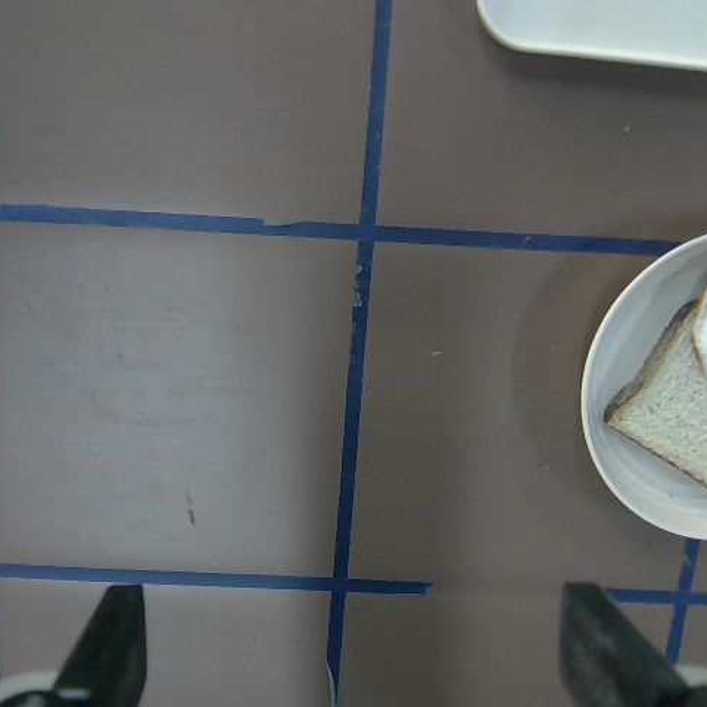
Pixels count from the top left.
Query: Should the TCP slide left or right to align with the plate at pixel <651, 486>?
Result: right
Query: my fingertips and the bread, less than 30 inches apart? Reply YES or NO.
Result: YES
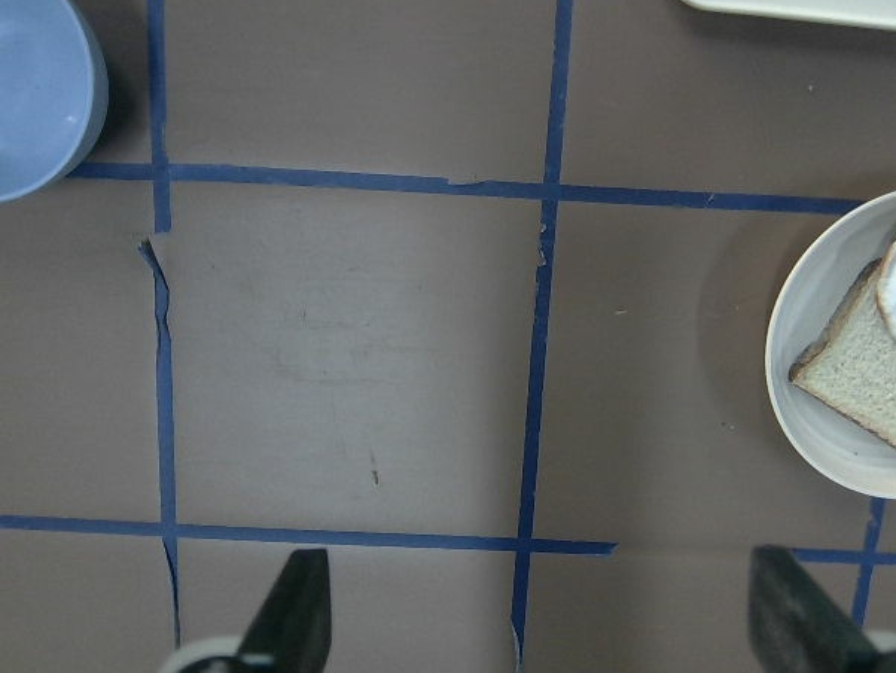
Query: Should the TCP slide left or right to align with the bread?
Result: right
